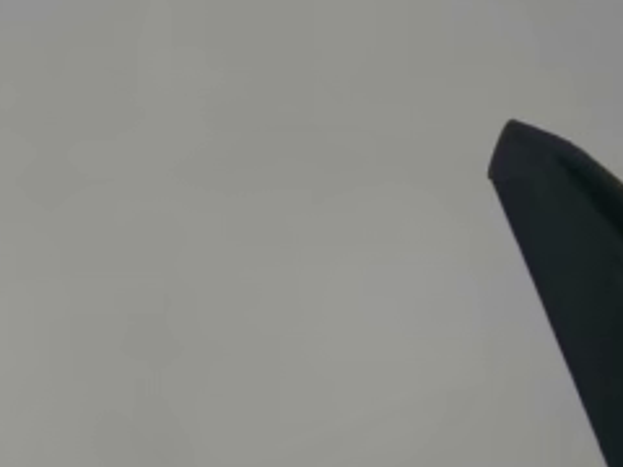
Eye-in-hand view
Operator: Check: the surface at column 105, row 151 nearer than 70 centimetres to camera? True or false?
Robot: true
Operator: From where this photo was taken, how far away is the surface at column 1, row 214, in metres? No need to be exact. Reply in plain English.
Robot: The camera sees the surface at column 1, row 214 at a depth of 0.29 metres.
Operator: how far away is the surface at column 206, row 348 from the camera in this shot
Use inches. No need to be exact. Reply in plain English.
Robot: The z-distance from the camera to the surface at column 206, row 348 is 11 inches.
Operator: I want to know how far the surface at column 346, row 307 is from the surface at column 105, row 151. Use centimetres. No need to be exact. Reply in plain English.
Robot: As the crow flies, the surface at column 346, row 307 to the surface at column 105, row 151 is 11 centimetres.
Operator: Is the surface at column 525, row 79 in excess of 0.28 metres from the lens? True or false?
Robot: true
